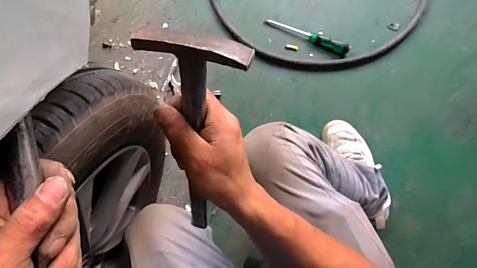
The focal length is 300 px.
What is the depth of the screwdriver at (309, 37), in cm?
88.4
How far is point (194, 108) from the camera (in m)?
0.31
